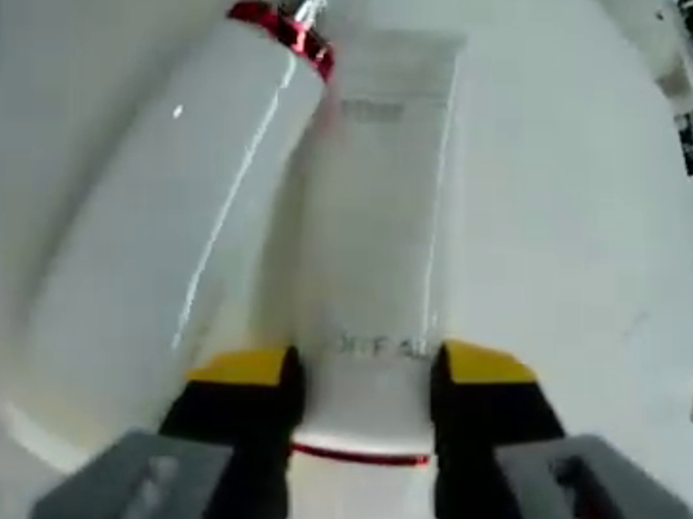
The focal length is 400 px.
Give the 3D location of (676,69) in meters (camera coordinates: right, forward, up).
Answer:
(2.127, 1.691, 1.062)

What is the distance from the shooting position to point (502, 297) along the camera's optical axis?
0.20m

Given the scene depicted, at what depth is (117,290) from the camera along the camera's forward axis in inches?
3.94

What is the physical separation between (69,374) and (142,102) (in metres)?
0.09

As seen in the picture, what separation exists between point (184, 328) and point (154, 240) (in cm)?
2.7

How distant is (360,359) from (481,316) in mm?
101

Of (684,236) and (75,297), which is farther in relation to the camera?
(684,236)

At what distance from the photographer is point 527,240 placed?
8.45 inches

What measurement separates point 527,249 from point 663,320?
0.37 metres

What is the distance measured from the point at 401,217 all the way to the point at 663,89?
3030 millimetres

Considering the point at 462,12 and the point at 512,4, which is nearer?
the point at 462,12

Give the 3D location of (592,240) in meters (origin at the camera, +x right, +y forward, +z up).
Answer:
(0.189, 0.270, 0.006)

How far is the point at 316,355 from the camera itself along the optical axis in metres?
0.11

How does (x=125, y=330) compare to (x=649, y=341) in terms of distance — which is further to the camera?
(x=649, y=341)

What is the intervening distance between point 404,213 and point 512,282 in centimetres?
11.9

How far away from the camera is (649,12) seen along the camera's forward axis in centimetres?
154.1

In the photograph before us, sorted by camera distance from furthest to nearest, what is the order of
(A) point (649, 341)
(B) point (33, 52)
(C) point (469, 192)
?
1. (A) point (649, 341)
2. (C) point (469, 192)
3. (B) point (33, 52)

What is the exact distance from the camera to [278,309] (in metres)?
0.13

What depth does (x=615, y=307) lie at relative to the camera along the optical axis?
0.29m

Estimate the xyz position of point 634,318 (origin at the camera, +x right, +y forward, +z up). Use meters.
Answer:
(0.282, 0.324, -0.076)

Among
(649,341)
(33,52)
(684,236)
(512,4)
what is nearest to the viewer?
(33,52)

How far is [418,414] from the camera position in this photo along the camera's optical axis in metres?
0.11

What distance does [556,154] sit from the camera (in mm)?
247
